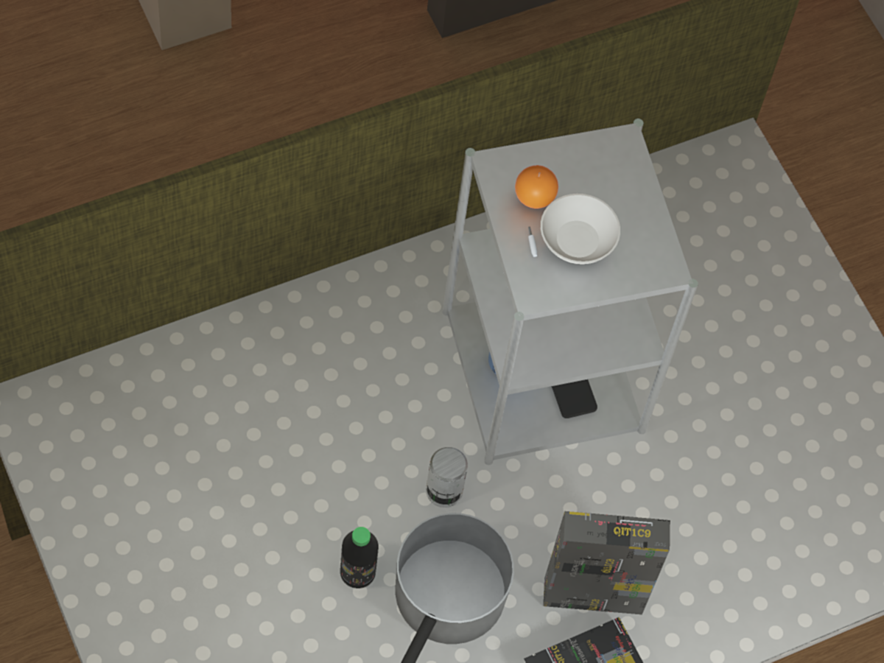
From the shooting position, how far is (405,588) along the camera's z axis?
3.812 meters

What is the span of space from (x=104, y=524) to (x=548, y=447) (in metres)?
0.803

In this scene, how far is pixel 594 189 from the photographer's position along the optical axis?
3.570 m

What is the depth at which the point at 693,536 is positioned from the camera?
12.792 feet

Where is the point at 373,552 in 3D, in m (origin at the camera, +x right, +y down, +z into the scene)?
(-0.115, 0.375, 3.709)

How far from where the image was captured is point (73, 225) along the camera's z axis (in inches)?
141.47

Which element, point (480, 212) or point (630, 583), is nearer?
point (630, 583)

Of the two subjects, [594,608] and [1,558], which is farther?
[1,558]

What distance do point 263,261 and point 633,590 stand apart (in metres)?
0.899

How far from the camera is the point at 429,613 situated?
3.793m

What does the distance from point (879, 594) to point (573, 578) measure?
582 mm

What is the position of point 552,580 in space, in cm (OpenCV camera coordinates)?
(18.8, 42.3, 370.9)

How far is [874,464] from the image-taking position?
3990mm

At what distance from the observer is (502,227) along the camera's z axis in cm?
352.4

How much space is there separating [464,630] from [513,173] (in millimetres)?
783

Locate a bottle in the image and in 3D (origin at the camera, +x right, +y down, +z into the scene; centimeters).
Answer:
(359,558), at (-14.0, 38.3, 370.0)

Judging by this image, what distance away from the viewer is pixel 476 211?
4165 millimetres

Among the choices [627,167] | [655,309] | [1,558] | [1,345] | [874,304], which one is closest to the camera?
[627,167]

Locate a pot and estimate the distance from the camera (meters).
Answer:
(451,580), 3.825 meters
